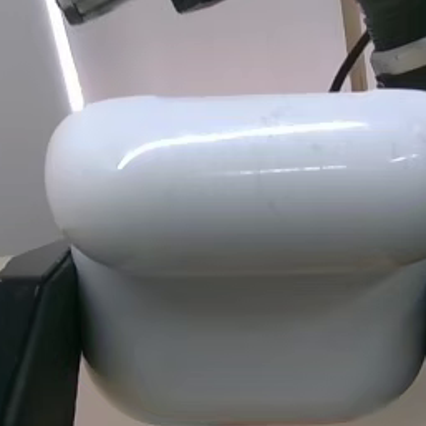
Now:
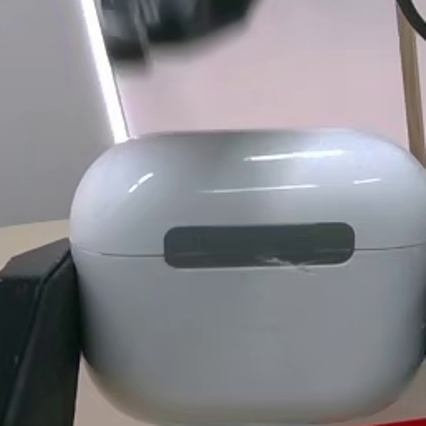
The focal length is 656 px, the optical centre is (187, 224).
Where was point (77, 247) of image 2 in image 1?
on the gripper
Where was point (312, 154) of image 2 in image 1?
moved
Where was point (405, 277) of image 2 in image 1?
moved
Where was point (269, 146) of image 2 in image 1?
moved
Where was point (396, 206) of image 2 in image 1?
moved
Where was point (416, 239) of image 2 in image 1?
moved
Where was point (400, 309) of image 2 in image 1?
moved
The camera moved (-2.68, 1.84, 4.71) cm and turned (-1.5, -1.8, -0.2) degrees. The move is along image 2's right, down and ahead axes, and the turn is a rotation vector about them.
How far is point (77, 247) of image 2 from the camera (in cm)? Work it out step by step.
Same point in image 1: it moves with the camera, so can't triangulate
Depth by eye ≈ 9.0 cm
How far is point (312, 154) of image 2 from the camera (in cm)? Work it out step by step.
Same point in image 1: it moved, so can't triangulate
Depth by eye ≈ 8.4 cm
